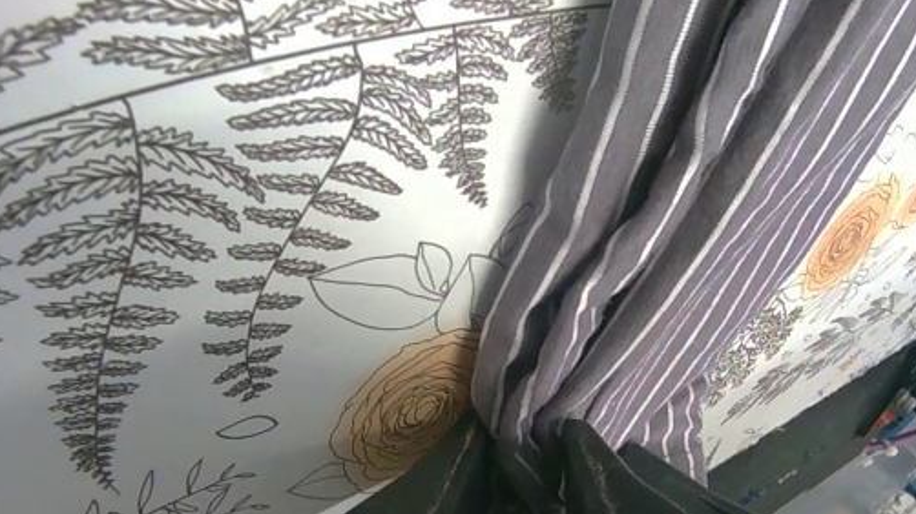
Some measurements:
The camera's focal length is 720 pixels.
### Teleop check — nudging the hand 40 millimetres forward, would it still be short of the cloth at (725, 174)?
No.

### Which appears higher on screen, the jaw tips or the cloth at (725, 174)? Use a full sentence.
The cloth at (725, 174) is higher in the frame.

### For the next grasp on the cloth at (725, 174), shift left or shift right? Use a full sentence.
Relative to the end effector, the cloth at (725, 174) falls on the right.

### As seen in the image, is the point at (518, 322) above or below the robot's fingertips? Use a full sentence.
The point at (518, 322) appears above the robot's fingertips in the image.

